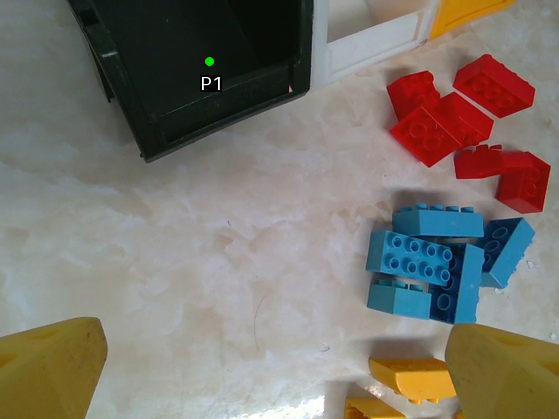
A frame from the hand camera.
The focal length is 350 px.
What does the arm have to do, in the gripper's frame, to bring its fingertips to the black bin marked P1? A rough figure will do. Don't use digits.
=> Left by five centimetres, up by six centimetres, forward by twenty centimetres
